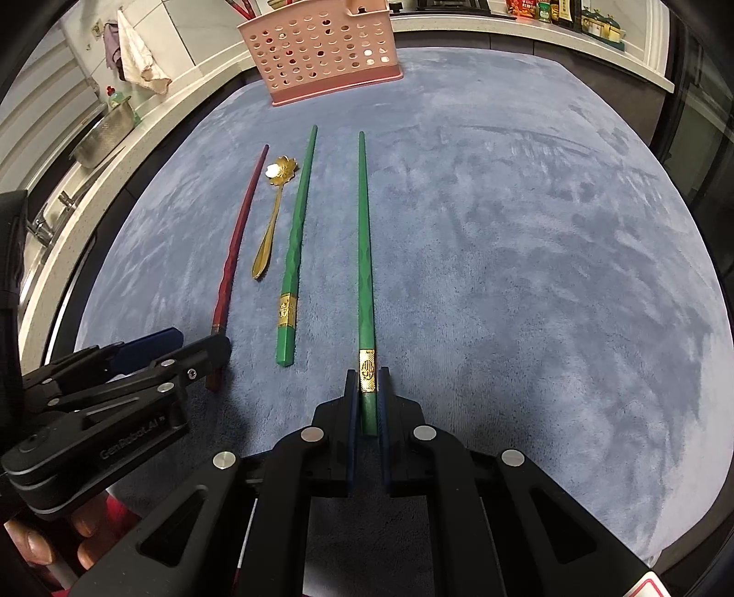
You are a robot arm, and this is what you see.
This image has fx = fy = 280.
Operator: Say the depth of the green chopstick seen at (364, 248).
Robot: 161 millimetres or so.
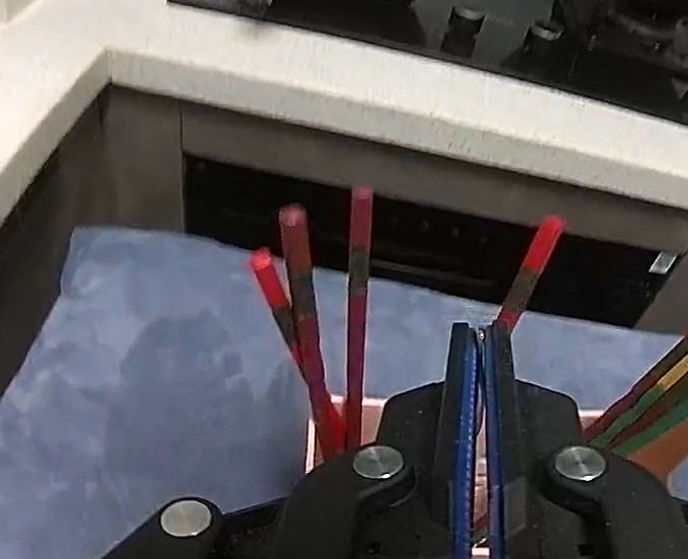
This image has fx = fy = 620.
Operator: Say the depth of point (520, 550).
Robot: 73 millimetres or so.
